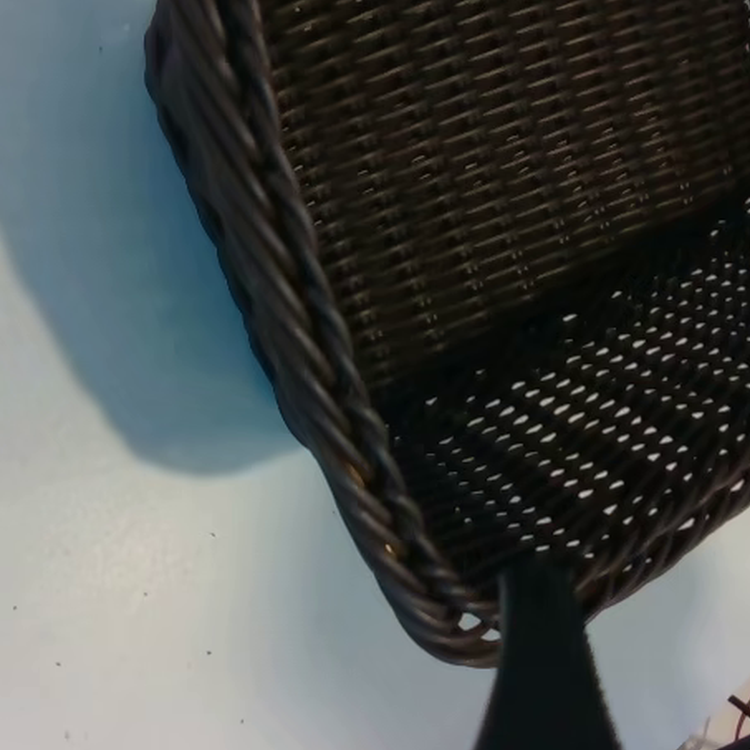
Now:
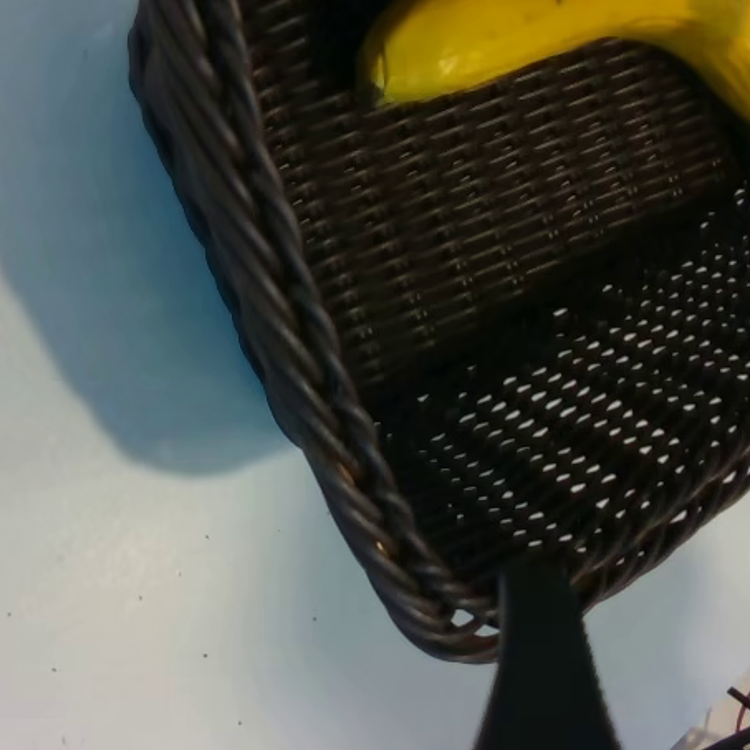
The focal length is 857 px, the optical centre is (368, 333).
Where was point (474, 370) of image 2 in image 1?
[483, 373]
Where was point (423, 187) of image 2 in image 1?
[435, 188]
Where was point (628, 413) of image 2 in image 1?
[636, 419]
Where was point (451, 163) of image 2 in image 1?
[464, 164]
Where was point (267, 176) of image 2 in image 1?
[284, 177]
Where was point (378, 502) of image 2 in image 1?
[388, 505]
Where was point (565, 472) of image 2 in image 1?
[573, 478]
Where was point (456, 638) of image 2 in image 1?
[462, 641]
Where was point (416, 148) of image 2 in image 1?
[430, 151]
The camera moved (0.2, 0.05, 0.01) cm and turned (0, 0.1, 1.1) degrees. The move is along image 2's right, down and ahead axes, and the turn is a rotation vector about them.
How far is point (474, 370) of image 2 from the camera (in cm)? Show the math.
In image 1: (483, 373)
Lens distortion: small
With the camera's turn undone = (483, 373) rotated by (0, -0.1, -1.1) degrees = (482, 371)
Disparity in x = 482 − 474 = 8 px, too small to triangulate
Depth by eye ≈ 21.6 cm
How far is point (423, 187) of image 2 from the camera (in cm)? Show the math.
In image 1: (435, 188)
Lens distortion: small
With the camera's turn undone = (435, 188) rotated by (0, -0.1, -1.1) degrees = (431, 187)
Disparity in x = 431 − 423 = 8 px, too small to triangulate
Depth by eye ≈ 20.9 cm
